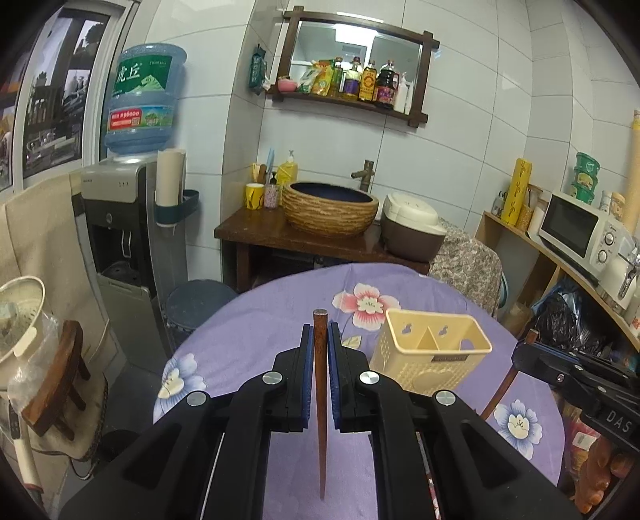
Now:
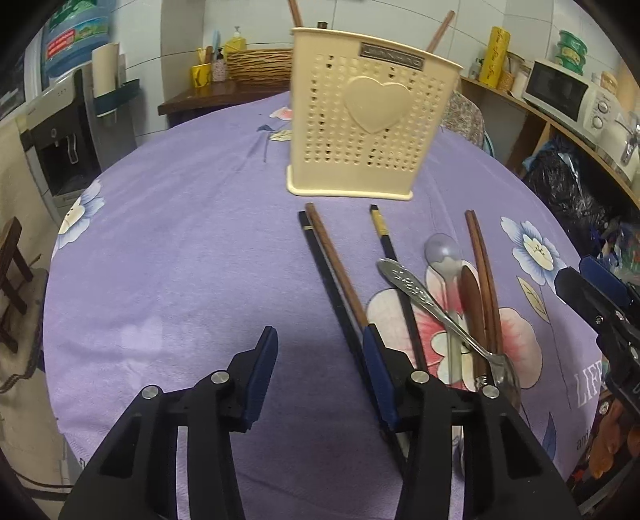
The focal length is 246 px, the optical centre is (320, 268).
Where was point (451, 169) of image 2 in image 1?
hidden
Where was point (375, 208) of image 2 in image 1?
hidden
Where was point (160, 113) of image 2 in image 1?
[215, 236]
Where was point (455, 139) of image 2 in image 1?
[476, 316]
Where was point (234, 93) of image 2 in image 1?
[286, 235]
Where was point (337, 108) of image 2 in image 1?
[406, 383]
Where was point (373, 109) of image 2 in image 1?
[427, 383]
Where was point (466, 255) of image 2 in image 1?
hidden
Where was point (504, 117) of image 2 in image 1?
[520, 251]
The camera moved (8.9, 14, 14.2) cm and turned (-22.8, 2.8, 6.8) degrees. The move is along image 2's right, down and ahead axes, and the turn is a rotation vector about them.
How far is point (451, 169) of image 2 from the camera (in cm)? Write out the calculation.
Match in image 1: hidden, so can't triangulate
Depth ~ 31.9 cm
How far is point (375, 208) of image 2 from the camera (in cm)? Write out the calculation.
Match in image 1: hidden, so can't triangulate
Depth ~ 21.9 cm
